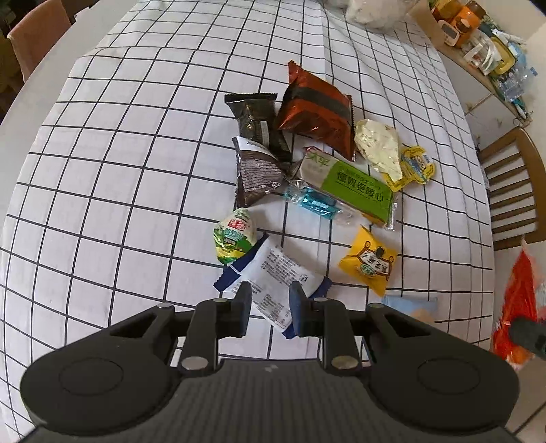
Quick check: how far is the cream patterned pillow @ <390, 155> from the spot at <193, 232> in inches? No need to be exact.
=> no cream patterned pillow in this image
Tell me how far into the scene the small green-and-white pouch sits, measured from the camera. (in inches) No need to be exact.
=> ~8 inches
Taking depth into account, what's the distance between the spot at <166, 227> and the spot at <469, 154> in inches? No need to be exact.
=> ~20 inches
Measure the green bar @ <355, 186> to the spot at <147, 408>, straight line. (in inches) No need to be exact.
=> ~10 inches
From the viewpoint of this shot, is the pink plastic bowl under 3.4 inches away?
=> can't see any pink plastic bowl
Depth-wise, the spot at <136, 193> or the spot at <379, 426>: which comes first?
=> the spot at <379, 426>
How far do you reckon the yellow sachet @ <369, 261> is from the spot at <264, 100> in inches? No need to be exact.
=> ~7 inches
